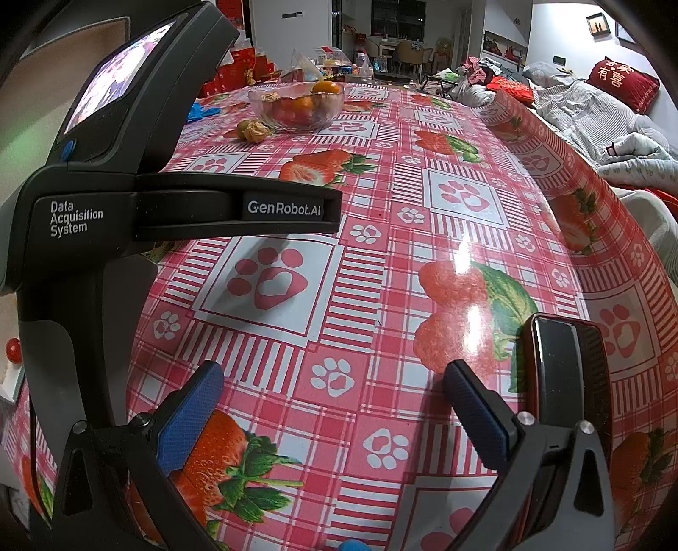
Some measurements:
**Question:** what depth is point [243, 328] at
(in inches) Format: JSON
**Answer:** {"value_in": 5.0}

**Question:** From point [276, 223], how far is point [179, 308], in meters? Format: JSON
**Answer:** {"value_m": 0.090}

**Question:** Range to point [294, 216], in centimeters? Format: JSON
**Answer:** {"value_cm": 9.6}

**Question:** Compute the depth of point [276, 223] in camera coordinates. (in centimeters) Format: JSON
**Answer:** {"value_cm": 8.8}

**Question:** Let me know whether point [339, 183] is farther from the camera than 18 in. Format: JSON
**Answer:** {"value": false}

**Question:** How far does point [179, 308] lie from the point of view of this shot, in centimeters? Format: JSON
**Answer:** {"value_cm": 13.3}

